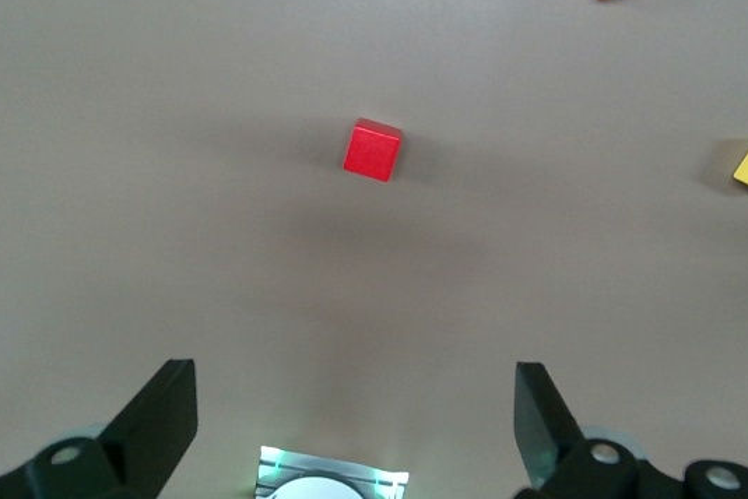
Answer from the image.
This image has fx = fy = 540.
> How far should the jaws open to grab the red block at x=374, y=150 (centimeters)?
Around 4.9 centimeters across.
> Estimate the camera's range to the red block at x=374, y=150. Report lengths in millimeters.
Estimated at 560 millimeters.
